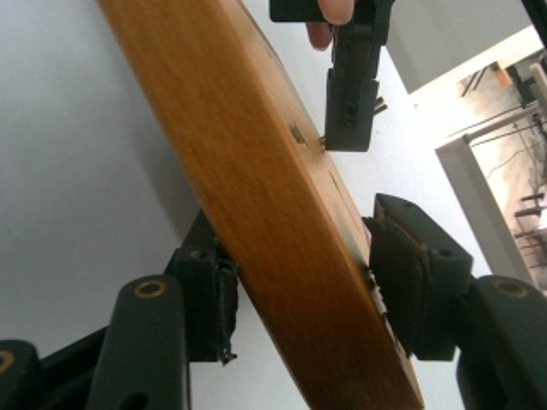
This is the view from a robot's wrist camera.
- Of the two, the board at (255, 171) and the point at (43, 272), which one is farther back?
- the point at (43, 272)
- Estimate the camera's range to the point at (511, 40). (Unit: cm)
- 147.4 cm
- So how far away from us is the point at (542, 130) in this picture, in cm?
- 332.5 cm
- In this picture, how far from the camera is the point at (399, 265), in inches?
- 3.2 in
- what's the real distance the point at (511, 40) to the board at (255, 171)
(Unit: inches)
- 71.7 in
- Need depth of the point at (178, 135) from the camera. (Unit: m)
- 0.069 m
